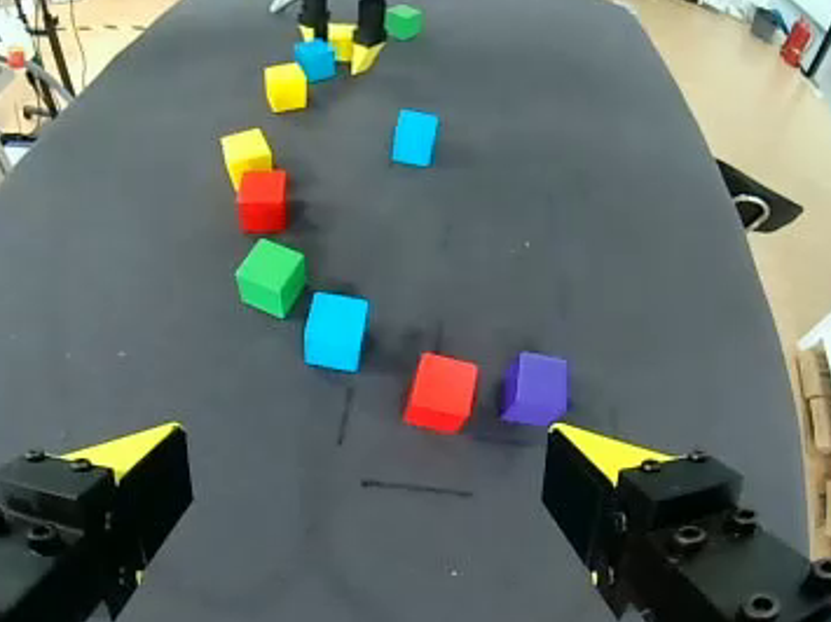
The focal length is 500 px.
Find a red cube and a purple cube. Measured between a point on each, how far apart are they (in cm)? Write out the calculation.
Red cube: at (441, 389), depth ≈ 23.9 cm
Purple cube: at (534, 384), depth ≈ 24.4 cm
Difference in the image plane ≈ 5.0 cm
Depth difference = 24.4 − 23.9 = 0.5 cm
Straight-line distance = √(difference in the image plane² + depth difference²) = √(5.0² + 0.5²) = 5.0 cm
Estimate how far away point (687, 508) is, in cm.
6.1
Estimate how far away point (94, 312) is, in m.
0.278
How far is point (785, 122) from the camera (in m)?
2.056
